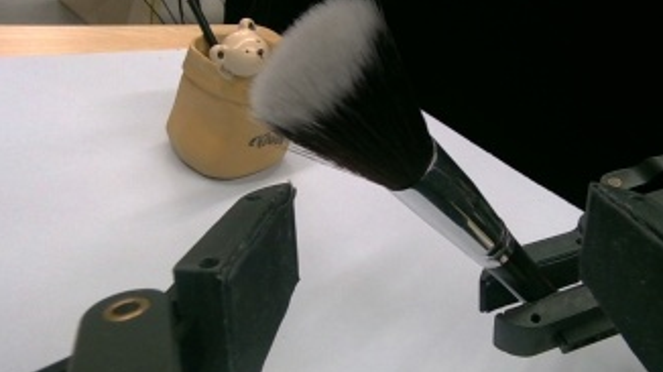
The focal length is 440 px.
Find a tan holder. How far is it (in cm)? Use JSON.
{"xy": [224, 143], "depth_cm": 28.0}
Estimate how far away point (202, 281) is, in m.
0.070
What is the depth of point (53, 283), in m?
0.202
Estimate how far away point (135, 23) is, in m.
1.447
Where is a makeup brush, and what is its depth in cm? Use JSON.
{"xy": [332, 100], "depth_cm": 6.3}
